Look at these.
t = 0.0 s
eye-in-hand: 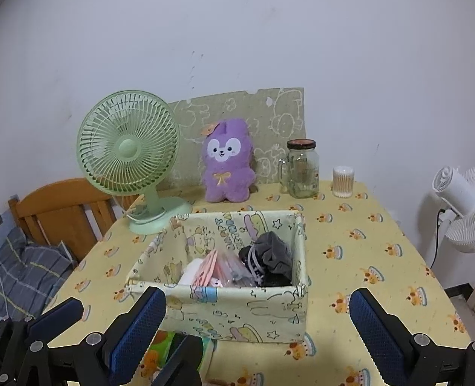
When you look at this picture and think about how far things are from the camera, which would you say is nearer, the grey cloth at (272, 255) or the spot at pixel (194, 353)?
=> spot at pixel (194, 353)
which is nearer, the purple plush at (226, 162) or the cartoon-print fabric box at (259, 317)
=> cartoon-print fabric box
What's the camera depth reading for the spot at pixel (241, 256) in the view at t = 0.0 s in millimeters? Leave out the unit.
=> 310
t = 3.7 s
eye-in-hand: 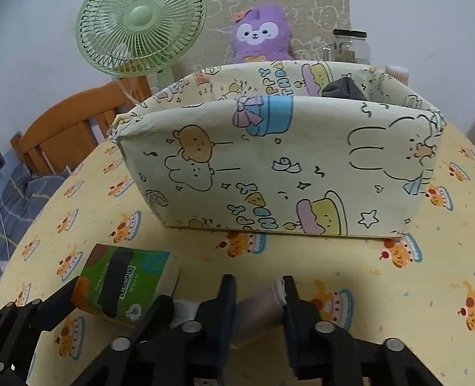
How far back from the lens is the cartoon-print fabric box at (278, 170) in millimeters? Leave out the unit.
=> 124
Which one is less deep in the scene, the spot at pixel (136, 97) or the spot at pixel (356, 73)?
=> spot at pixel (356, 73)
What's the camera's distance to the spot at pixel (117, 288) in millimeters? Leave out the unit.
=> 121
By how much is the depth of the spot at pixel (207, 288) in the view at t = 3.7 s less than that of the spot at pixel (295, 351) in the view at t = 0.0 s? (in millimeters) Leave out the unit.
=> 70
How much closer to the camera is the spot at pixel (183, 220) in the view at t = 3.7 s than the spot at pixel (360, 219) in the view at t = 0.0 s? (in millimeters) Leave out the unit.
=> 272
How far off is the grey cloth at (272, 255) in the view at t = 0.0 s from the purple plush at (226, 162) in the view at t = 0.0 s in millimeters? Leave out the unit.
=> 344
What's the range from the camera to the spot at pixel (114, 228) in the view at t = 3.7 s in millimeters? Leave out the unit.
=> 208
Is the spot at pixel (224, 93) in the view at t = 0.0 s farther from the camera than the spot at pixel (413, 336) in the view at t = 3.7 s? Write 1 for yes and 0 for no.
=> 1
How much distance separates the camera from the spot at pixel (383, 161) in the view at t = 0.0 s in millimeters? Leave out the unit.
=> 613
